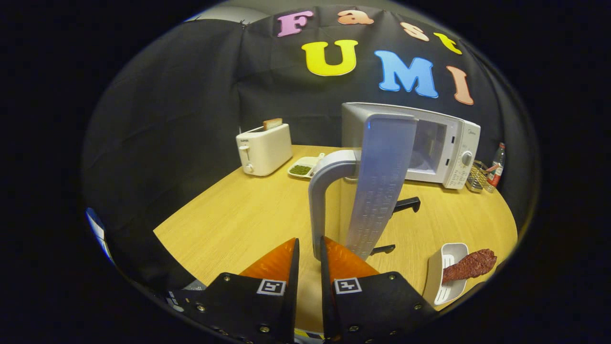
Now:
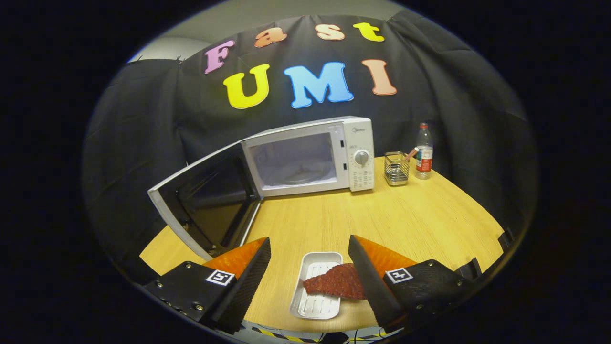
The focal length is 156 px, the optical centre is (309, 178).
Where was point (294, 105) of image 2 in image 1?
[381, 86]
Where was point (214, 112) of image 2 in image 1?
[286, 74]
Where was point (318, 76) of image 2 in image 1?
[408, 66]
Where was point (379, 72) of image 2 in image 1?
[460, 81]
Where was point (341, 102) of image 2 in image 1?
[427, 97]
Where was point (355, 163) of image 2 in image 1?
[461, 161]
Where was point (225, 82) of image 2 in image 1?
[304, 47]
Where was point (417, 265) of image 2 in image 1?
on the gripper
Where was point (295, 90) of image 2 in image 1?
[385, 72]
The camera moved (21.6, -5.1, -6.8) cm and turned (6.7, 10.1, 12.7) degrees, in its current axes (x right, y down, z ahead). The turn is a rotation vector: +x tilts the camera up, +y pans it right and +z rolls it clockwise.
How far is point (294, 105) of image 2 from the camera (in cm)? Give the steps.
In image 1: (381, 86)
Lens distortion: too large to triangulate
Depth by eye ≈ 76.7 cm
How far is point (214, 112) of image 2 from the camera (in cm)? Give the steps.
In image 1: (286, 74)
Lens distortion: too large to triangulate
Depth by eye ≈ 76.5 cm
